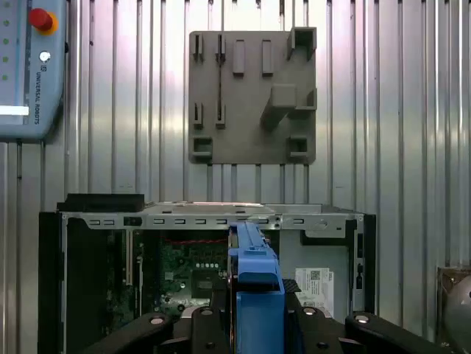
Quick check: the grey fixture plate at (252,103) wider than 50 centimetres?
No
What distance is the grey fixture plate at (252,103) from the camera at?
47.8 centimetres
